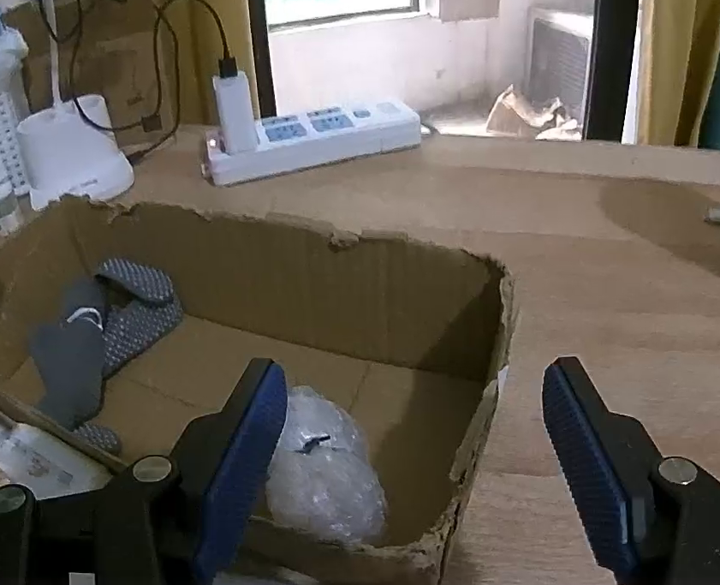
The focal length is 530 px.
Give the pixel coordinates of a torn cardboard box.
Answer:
[336,250]

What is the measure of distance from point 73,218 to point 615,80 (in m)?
1.203

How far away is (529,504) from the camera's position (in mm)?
187

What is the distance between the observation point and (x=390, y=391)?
236 millimetres

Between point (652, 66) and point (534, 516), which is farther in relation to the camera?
point (652, 66)

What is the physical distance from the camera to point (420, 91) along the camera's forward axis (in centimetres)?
235.8

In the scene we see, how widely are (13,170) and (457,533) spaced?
0.475 meters

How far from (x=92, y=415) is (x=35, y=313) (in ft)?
0.284

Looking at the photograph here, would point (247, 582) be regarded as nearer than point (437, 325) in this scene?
Yes

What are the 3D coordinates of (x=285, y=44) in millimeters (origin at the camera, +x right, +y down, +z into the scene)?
(-337, -1040, 2064)

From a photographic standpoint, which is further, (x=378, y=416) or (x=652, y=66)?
(x=652, y=66)

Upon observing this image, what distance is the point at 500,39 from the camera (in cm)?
226.8

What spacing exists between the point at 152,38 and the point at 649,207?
0.480 m

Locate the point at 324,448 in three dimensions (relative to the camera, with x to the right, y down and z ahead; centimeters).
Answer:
(-1.2, 5.0, 16.4)

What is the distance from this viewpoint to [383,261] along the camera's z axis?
0.222m

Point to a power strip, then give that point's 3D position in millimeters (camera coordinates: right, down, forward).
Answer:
[318, 134], at (-36, -130, 426)

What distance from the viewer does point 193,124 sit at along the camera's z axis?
0.554 metres

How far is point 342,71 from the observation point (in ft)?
7.264

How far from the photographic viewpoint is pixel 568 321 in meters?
0.264
